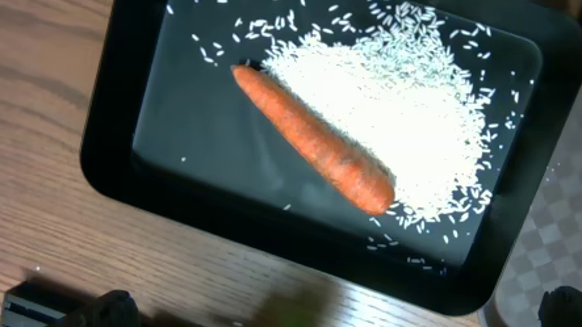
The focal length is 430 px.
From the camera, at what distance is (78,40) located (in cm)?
31.4

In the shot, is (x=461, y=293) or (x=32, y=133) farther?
(x=32, y=133)

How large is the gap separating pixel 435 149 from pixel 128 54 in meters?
0.21

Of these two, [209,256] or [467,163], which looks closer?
[467,163]

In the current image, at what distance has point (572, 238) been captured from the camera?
0.26m

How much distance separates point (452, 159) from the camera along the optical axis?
0.889ft

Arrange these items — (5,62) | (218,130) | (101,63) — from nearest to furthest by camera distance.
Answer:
(101,63) → (218,130) → (5,62)

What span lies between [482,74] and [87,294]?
33.1 cm

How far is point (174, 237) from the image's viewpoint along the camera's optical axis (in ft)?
1.06

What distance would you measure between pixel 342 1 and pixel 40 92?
0.23 m

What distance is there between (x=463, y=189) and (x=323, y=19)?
145 mm

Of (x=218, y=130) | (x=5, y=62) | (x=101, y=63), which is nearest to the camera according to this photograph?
(x=101, y=63)

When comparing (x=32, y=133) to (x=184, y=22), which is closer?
(x=184, y=22)

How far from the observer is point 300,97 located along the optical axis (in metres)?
0.28

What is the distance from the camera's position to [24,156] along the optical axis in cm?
33.7

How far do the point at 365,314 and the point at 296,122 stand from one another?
14.6 centimetres

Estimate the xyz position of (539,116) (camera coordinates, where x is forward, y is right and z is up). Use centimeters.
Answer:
(25.2, 15.6, 3.0)

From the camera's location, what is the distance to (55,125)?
328mm

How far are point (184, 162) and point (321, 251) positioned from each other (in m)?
0.12

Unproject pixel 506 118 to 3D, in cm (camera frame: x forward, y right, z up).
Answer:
(26.1, 13.9, 2.9)

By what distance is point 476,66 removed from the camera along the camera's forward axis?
10.24 inches

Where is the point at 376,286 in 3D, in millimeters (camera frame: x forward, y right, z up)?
(262, 54, -77)

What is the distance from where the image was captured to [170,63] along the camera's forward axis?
30.1 cm
